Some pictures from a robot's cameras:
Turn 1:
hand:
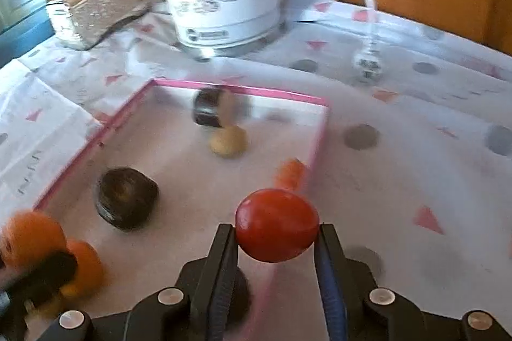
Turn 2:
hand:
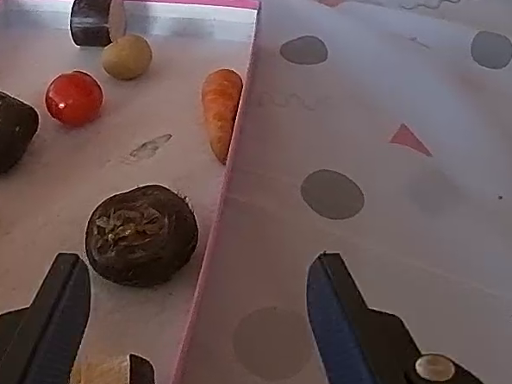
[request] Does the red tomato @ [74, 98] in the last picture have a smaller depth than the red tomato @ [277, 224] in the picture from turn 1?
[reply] no
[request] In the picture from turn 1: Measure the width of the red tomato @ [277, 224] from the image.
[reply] 2.9 centimetres
